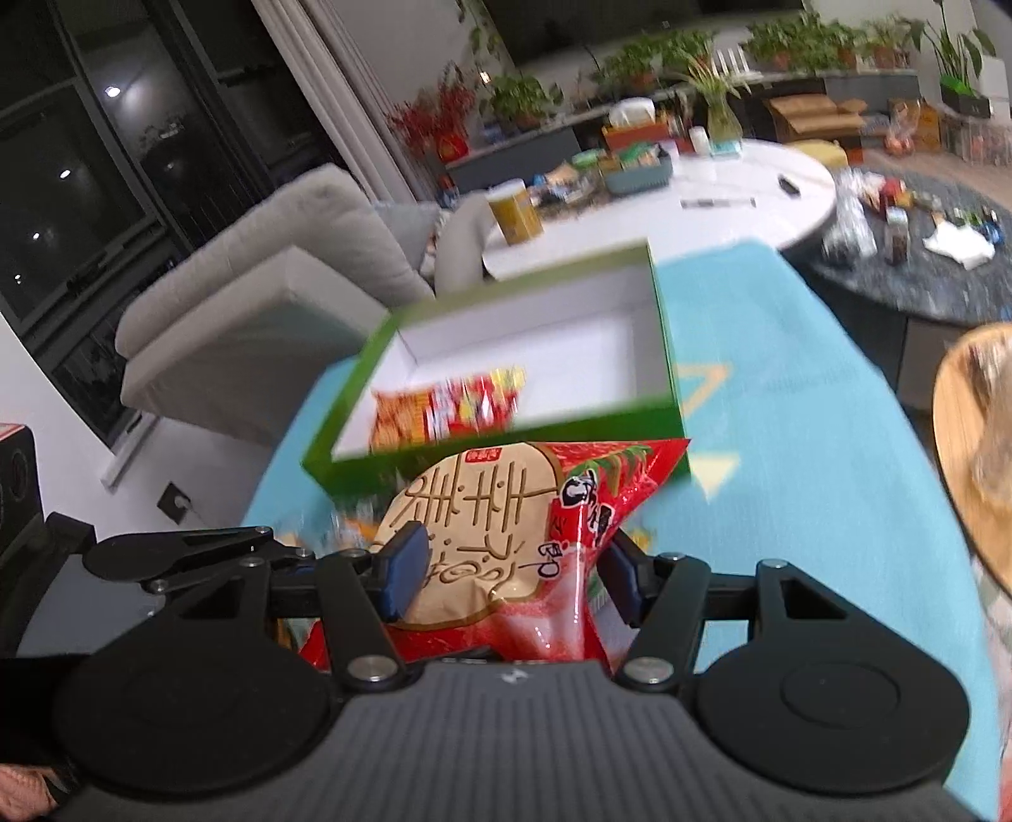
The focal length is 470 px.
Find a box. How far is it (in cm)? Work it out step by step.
Pixel: (585, 326)
Edge pixels: (336, 399), (667, 338)
Apparent size = sqrt((667 - 336)**2 + (399 - 338)**2) = 337 px
Actual size ~ 28.8 cm
Depth = focal length * actual size / apparent size = 470 * 28.8 / 337 = 40.2 cm
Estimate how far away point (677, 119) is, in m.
0.967
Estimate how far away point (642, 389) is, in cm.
34.3
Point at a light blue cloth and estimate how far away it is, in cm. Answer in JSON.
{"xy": [834, 489], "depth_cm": 22.3}
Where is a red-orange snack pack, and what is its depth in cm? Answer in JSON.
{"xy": [475, 403], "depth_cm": 34.7}
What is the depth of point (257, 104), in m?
1.559
